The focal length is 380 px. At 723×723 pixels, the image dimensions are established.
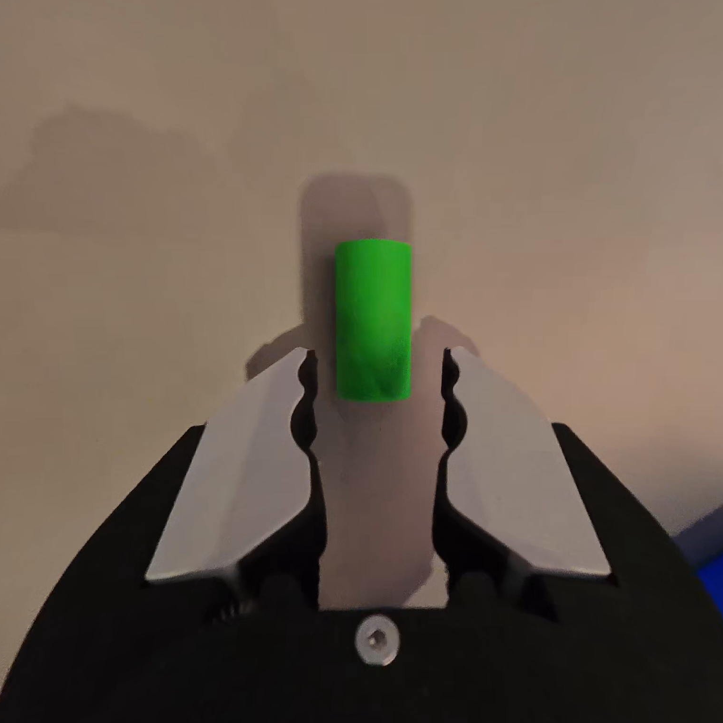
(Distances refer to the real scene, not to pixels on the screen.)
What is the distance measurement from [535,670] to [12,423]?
208 millimetres

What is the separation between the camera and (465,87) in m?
0.17

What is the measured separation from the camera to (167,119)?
0.16m

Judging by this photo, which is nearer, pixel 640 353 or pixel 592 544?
pixel 592 544

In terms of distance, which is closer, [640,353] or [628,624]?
[628,624]

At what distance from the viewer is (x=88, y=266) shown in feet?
0.54

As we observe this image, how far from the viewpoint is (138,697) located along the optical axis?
45mm

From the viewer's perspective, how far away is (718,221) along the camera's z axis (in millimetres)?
179

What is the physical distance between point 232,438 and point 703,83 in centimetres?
25.5

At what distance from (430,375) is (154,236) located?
0.435 feet

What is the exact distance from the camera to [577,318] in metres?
0.18

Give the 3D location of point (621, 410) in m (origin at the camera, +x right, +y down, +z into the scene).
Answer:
(0.131, 0.025, 0.184)

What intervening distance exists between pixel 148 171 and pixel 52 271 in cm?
5.7

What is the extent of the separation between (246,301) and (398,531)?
0.422 ft

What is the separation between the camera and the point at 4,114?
16.0 cm

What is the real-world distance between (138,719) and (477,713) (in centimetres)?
3.9

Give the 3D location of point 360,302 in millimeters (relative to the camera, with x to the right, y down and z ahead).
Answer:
(0, -22, 144)

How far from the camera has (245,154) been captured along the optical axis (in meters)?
0.17

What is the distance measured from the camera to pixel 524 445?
0.08m

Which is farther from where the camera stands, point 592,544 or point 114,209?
point 114,209

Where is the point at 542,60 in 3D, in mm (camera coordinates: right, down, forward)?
(81, -133, 169)
